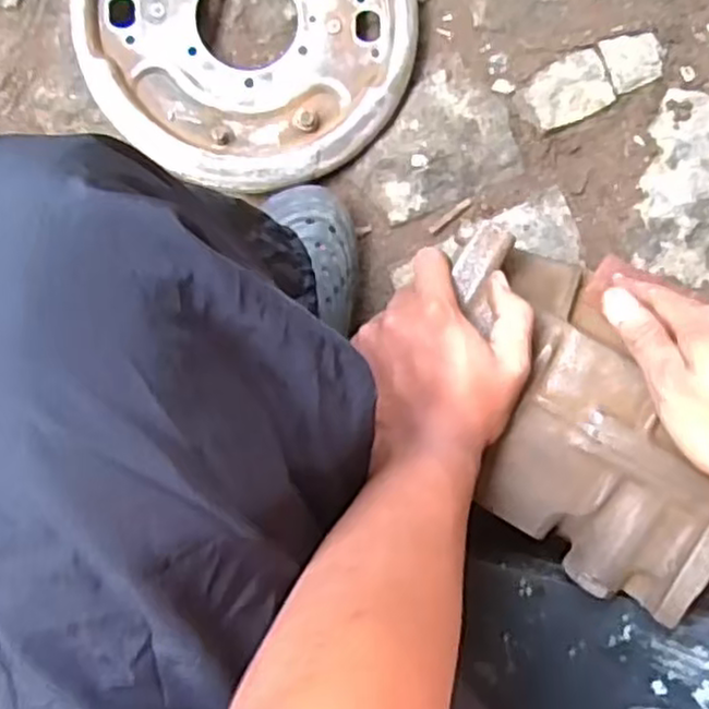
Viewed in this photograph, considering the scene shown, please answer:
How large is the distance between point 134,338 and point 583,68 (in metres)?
0.592

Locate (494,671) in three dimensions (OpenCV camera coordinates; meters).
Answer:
(0.090, 0.203, 0.509)

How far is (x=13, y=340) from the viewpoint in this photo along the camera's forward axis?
22.9cm

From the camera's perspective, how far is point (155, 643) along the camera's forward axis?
275 millimetres

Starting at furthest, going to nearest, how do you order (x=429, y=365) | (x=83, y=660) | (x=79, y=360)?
(x=429, y=365), (x=83, y=660), (x=79, y=360)

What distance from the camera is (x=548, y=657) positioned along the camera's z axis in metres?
0.511

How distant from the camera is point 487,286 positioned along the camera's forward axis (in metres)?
0.465

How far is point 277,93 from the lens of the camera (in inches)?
26.94

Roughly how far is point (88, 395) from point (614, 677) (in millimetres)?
417

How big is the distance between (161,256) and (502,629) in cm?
36.9

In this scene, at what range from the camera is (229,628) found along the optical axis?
0.294 m

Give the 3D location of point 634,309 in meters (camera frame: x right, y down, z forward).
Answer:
(0.156, -0.025, 0.424)

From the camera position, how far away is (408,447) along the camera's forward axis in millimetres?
426

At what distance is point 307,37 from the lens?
678 millimetres

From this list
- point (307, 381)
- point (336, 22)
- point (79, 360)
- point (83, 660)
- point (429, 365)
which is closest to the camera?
point (79, 360)

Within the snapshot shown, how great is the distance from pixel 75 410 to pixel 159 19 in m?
0.539

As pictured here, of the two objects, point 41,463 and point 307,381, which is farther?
point 307,381

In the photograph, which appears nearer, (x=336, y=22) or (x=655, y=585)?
(x=655, y=585)

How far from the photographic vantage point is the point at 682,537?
0.462 meters

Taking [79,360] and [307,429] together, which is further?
[307,429]

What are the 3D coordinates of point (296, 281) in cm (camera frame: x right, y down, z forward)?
(-4.0, -5.0, 52.3)

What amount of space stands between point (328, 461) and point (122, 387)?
13.8 centimetres

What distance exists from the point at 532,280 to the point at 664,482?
0.478 ft
